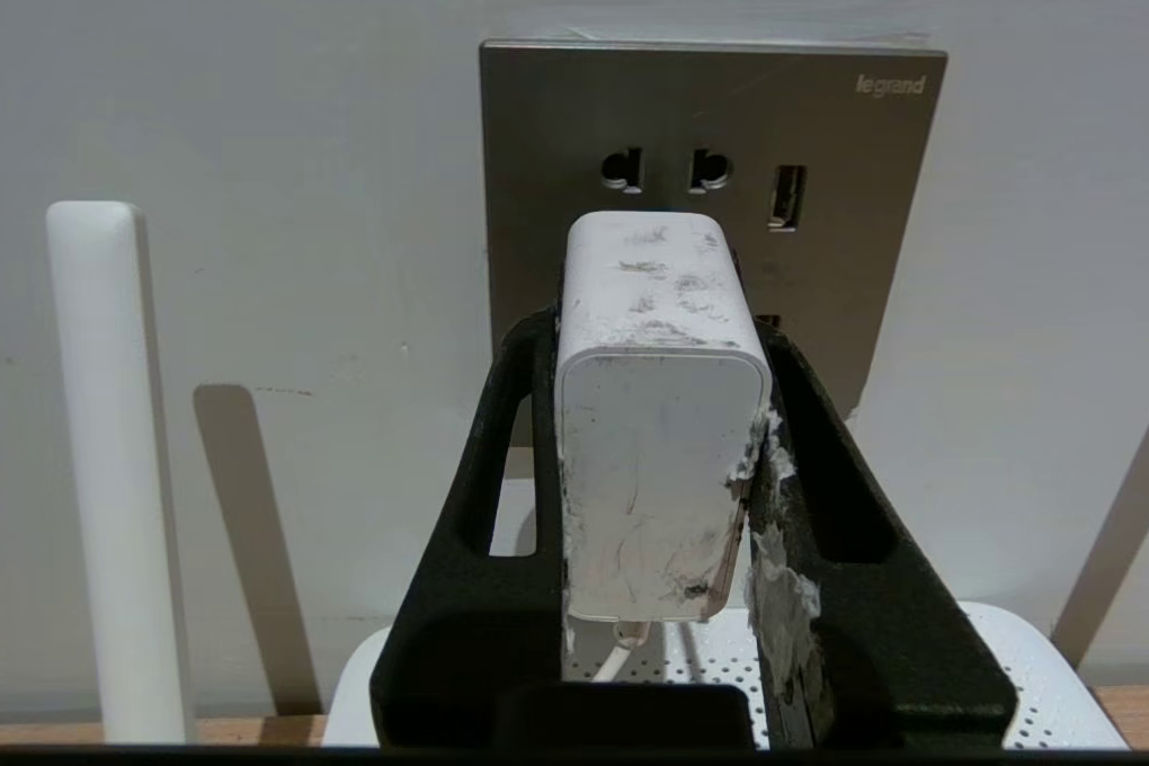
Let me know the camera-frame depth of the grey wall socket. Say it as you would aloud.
thirteen centimetres

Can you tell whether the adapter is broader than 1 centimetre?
yes

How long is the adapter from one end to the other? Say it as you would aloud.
six centimetres

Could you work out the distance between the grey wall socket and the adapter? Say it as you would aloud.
six centimetres

